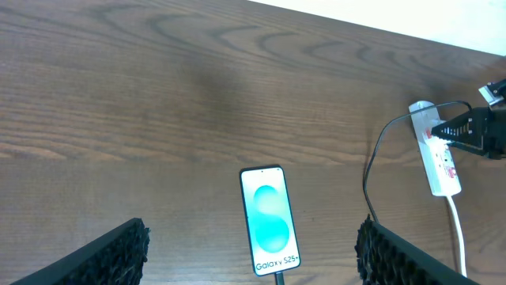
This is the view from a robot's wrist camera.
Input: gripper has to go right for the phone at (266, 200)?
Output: yes
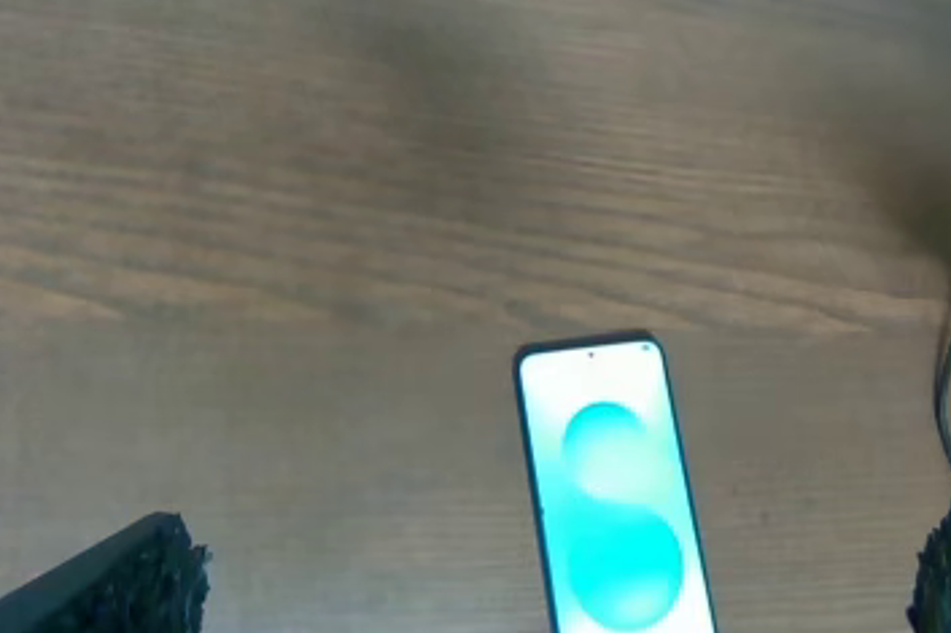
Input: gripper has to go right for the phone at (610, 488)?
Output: yes
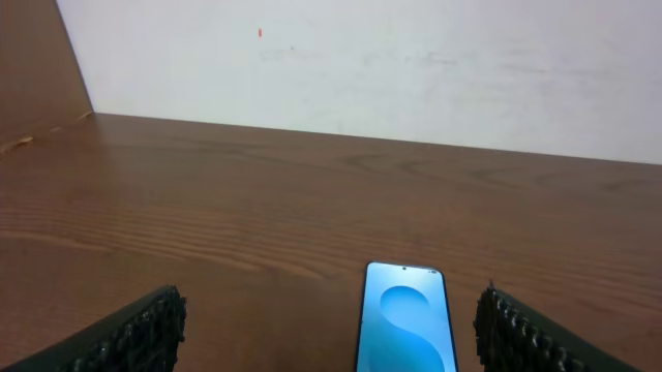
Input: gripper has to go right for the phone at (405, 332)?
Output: yes
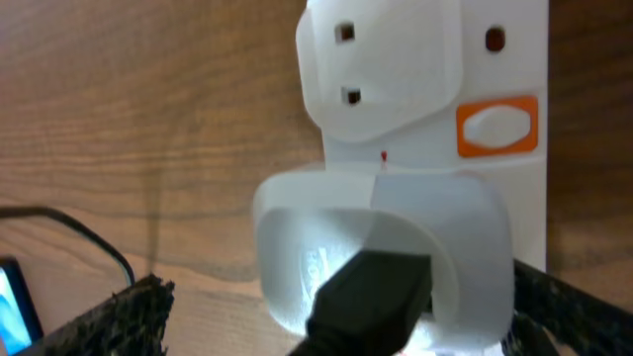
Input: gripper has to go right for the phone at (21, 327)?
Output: no
